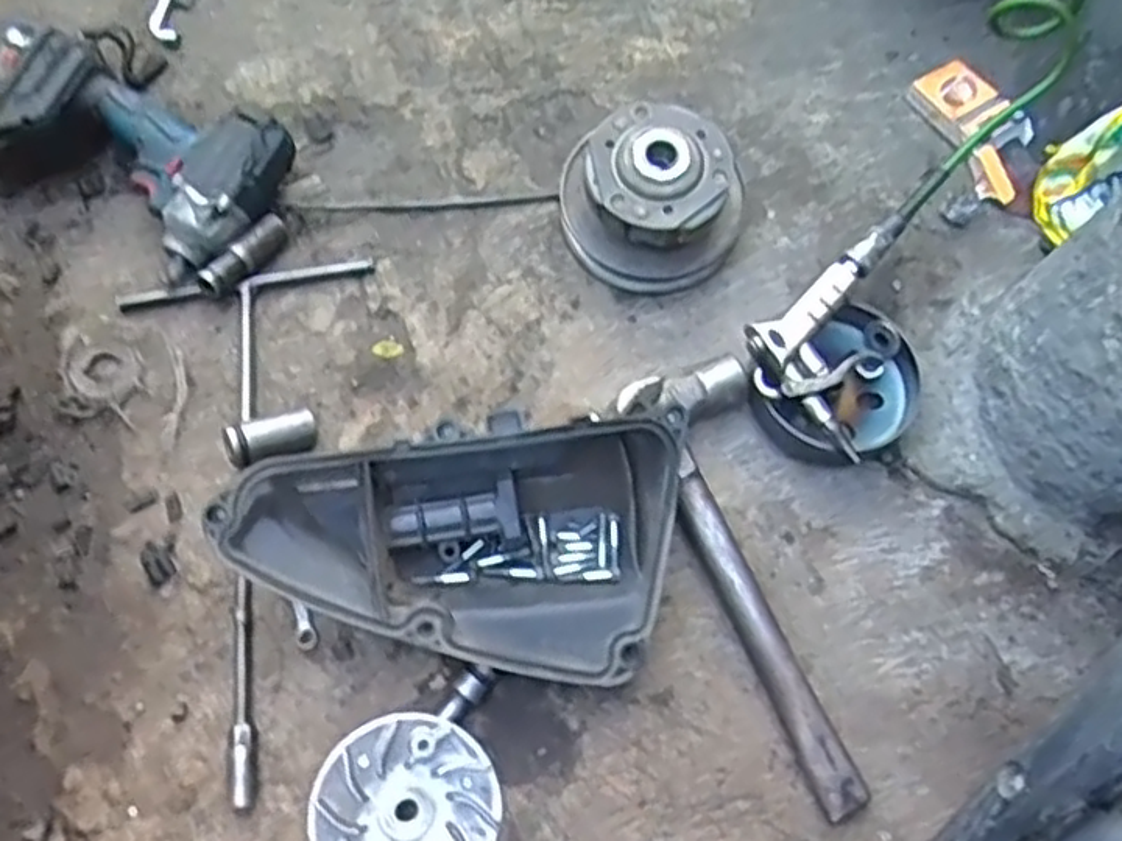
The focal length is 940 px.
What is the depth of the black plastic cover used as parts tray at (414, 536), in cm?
59.9
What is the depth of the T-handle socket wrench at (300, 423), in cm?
67.2
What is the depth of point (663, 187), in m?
0.66
